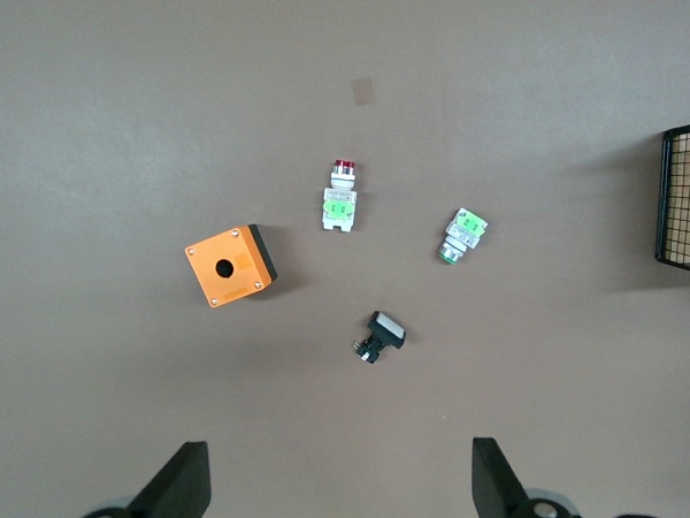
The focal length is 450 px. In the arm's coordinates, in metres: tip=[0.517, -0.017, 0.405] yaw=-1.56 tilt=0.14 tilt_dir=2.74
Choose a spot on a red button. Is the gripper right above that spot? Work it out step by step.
Red button: pixel (339, 202)
Where the gripper would land: (382, 258)
Gap right in the image ≈ -0.049 m
Gap up in the image ≈ 0.073 m
Image right, in the arm's axes = (cos(yaw), sin(yaw)) = (cos(-1.56), sin(-1.56)) = (0.011, -1.000)
Image up, in the arm's axes = (-sin(yaw), cos(yaw)) = (1.000, 0.011)
Move = gap right × image right + gap up × image up = -0.049 × (0.011, -1.000) + 0.073 × (1.000, 0.011) = (0.072, 0.050) m
Target = tip + move = (0.517, -0.017) + (0.072, 0.050) = (0.589, 0.033) m
Distance to move = √(0.072² + 0.050²) = 0.088 m
Lined up (within 0.02 m)? 0.088 ≥ 0.02, so no
